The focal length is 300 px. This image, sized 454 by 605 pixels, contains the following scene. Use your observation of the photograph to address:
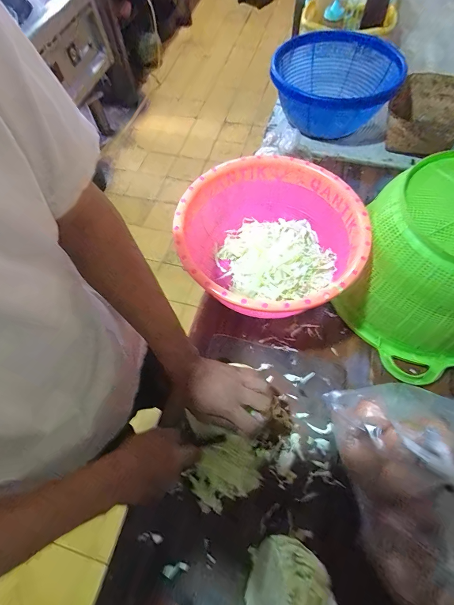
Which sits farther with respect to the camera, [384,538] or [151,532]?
[151,532]

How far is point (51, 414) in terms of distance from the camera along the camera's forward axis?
1.016 ft

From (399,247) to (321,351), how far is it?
219mm

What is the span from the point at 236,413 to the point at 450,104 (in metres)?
0.882

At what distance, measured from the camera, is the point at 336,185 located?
0.532 meters

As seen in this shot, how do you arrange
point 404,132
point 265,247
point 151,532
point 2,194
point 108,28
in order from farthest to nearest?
point 108,28 → point 404,132 → point 265,247 → point 151,532 → point 2,194

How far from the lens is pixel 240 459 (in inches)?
17.89

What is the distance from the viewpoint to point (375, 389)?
42.4cm

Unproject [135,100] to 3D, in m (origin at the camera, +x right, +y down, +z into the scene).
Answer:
(-0.564, -1.247, 1.854)

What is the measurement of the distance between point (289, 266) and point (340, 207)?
13.6 cm

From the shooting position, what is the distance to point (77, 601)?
0.925 m

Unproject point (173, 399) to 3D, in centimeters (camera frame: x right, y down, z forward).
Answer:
(-8.7, 15.9, 49.4)

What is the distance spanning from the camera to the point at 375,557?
1.222 ft

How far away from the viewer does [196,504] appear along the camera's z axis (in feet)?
1.454

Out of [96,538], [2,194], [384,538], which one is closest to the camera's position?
[2,194]

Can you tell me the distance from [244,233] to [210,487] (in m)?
0.474

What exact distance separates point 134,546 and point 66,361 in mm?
312

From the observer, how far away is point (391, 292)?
1.556 ft

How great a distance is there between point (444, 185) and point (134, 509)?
2.201 ft

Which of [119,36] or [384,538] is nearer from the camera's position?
[384,538]

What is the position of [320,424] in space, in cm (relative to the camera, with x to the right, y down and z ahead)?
(15.0, 19.6, 48.3)

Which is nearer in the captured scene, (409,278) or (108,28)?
(409,278)

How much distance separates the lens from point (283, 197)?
0.630m
